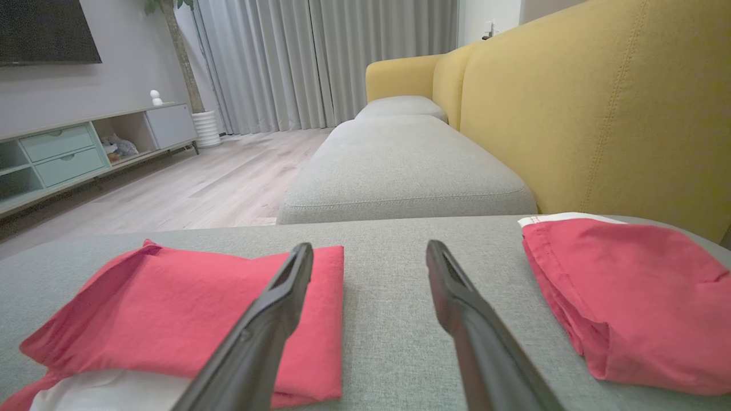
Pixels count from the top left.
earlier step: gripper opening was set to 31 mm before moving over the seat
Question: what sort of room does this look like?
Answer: a living room

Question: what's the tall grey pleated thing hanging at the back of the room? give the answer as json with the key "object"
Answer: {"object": "curtain"}

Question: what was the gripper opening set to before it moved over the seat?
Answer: it was set to 31 mm.

Question: How much distance separates the camera from the low cabinet at pixel [75, 148]?
Answer: 1.69 m

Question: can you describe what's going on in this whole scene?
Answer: a two-fingered gripper is hovering over a grey seat, with a folded piece of red and white cloth on each side of it. behind that is a living room with a yellow backrest along the right, a low cabinet and part of a tv on the left, and a potted plant near some grey curtains.

Question: Would you say point [541, 326] sits under 0.09 m away from the camera? Return a boolean.
Answer: False

